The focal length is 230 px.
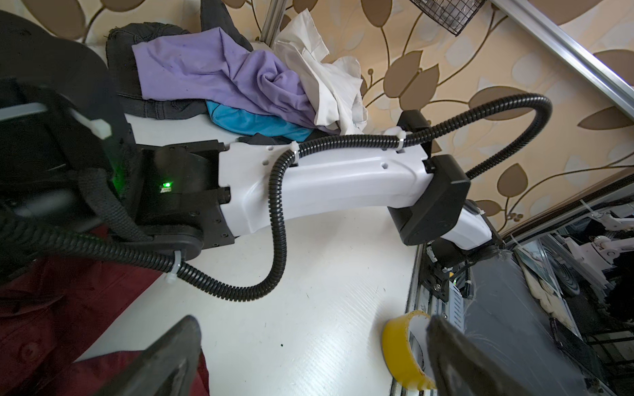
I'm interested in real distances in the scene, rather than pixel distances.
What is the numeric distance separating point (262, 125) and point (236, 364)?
372 millimetres

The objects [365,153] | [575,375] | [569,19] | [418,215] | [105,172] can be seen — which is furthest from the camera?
[575,375]

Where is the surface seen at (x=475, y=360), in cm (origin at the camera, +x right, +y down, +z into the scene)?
(4.8, 4.6, 6.9)

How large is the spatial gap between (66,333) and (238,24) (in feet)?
2.430

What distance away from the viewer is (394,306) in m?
0.397

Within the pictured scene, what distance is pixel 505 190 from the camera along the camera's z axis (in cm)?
70.2

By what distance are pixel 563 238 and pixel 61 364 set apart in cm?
165.2

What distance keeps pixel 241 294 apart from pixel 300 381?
0.186 meters

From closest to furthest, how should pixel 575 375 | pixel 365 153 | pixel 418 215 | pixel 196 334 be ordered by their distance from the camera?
1. pixel 196 334
2. pixel 365 153
3. pixel 418 215
4. pixel 575 375

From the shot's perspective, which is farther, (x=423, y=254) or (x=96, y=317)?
(x=423, y=254)

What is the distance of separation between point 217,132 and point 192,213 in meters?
0.315

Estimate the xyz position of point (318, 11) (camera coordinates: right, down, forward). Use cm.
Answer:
(0.6, -54.0, 70.4)

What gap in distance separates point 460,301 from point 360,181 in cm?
46.8

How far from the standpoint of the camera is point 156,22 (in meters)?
0.481

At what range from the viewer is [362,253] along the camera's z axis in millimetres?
432

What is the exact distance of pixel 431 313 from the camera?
1.414 feet

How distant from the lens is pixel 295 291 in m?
0.324

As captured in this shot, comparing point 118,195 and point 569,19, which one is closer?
point 118,195

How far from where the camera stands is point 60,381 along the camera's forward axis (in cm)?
17.3

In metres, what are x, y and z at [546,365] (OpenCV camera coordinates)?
(0.516, 0.354, 0.514)

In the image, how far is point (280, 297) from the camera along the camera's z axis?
0.309 m

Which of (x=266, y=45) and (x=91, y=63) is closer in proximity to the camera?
(x=91, y=63)

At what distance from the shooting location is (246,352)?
256 mm
